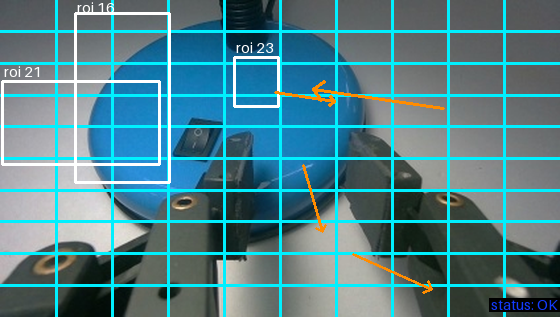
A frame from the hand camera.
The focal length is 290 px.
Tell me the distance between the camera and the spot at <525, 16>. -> Maybe 21.3 centimetres.
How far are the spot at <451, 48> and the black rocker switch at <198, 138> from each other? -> It comes to 18.0 centimetres.
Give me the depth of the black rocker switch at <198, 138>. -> The black rocker switch at <198, 138> sits about 12.2 centimetres away.
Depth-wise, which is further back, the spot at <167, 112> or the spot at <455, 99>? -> The spot at <455, 99>.
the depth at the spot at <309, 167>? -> Around 11.8 centimetres.
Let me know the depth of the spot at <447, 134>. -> I'd estimate 15.2 centimetres.
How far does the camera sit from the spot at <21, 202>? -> The camera is 13.6 centimetres from the spot at <21, 202>.
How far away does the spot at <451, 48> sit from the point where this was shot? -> The spot at <451, 48> sits about 19.4 centimetres away.
